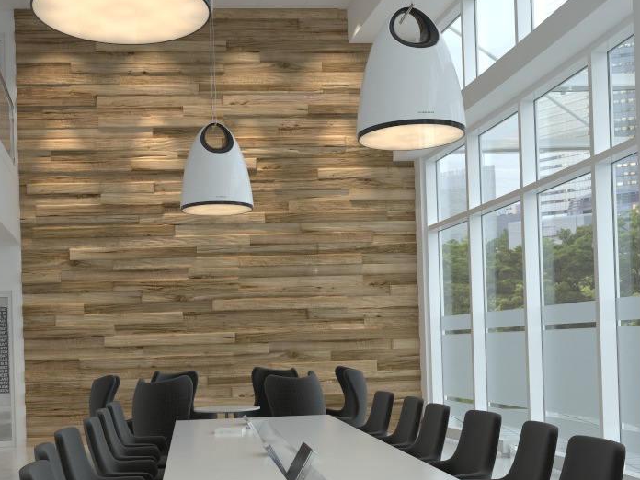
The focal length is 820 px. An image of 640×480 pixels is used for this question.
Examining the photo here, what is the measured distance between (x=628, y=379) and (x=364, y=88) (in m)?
3.79

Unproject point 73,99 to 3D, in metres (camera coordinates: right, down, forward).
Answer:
(-3.79, -2.14, 12.70)

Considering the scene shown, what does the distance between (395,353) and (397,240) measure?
1790mm

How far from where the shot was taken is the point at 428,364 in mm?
12610

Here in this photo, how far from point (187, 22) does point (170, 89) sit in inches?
351

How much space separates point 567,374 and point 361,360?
431 cm

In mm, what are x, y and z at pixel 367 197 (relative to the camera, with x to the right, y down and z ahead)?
(740, -659, 13056)

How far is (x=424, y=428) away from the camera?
19.9 feet

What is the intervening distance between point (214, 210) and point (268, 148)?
330cm

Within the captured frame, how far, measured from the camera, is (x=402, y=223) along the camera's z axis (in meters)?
13.1

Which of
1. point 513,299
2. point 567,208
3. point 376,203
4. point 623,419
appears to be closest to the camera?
point 623,419

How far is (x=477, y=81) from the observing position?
10.2 m

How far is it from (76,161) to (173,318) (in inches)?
112

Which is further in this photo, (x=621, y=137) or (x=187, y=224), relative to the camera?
(x=187, y=224)

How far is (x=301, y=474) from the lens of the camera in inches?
182

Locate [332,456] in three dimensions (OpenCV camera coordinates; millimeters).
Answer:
(80, 1343, 4966)

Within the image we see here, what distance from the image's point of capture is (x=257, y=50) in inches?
518

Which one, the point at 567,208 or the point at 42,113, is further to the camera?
the point at 42,113

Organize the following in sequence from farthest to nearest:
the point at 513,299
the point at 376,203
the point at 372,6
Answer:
1. the point at 376,203
2. the point at 372,6
3. the point at 513,299

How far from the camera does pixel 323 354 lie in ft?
41.6

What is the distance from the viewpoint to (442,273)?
12631mm

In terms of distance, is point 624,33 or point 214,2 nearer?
point 624,33

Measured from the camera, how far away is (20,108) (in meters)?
12.6
